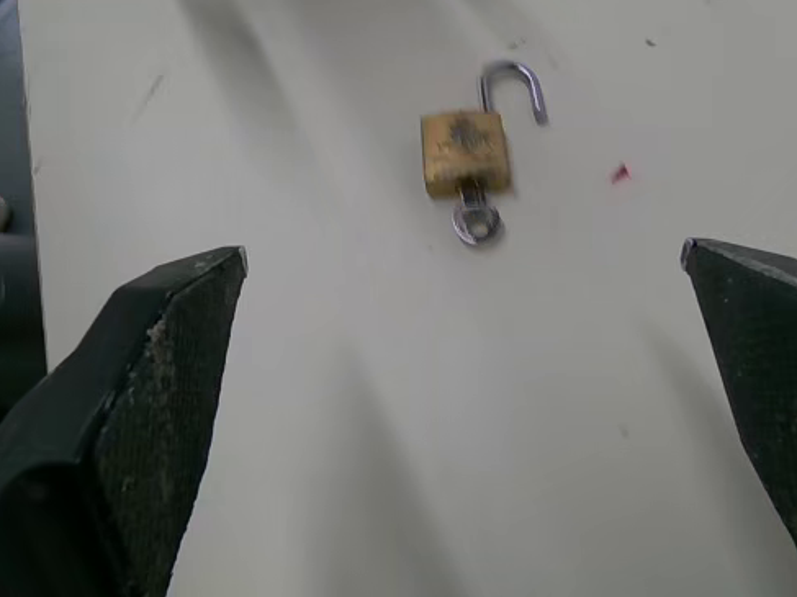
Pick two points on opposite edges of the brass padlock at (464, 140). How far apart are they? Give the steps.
Actual size ≈ 2.7 cm
Endpoints: (420, 121), (507, 159)
Apparent size = √((507 - 420)² + (159 - 121)²) = 95 px
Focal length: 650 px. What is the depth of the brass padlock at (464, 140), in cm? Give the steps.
Depth = focal length × actual size / apparent size = 650 × 2.7 / 95 = 18.5 cm
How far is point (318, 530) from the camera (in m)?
0.140
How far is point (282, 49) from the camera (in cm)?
22.1
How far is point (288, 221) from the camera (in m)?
0.185
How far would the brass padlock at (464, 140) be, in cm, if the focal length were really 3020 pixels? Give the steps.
Depth = focal length × actual size / apparent size = 3020 × 2.7 / 95 = 85.8 cm
